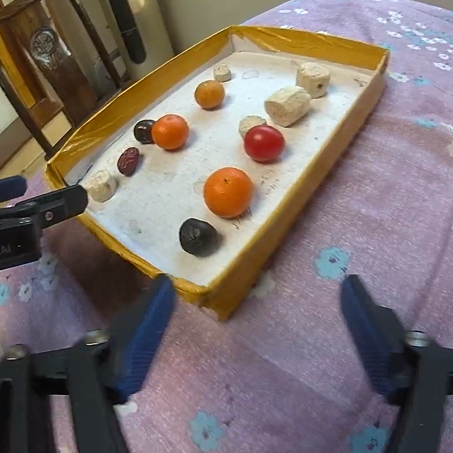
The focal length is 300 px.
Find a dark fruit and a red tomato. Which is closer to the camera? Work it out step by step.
Dark fruit: at (198, 236), depth ≈ 18.9 cm
Red tomato: at (263, 142), depth ≈ 23.0 cm
Comparison: 18.9 < 23.0
Closer to the camera: dark fruit
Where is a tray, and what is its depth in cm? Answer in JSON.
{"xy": [139, 223], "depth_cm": 22.6}
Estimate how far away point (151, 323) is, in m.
0.086
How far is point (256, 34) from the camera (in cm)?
36.3
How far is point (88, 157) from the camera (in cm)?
27.9
